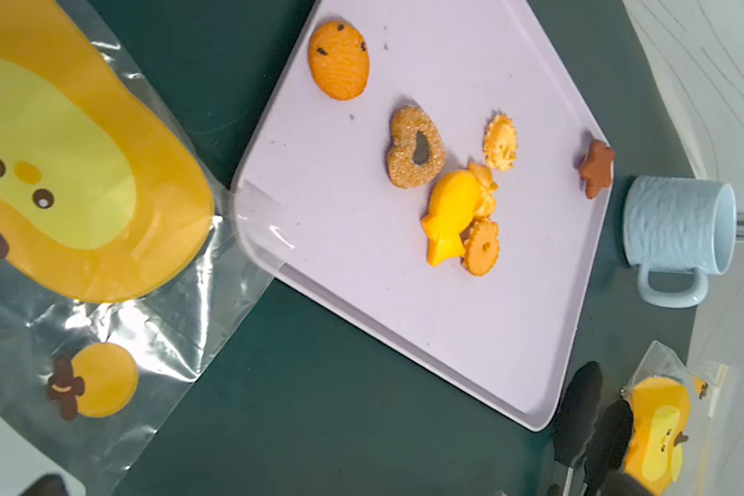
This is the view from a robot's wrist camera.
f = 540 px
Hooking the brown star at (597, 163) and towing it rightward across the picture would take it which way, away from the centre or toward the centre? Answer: away from the centre
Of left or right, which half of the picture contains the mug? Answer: right
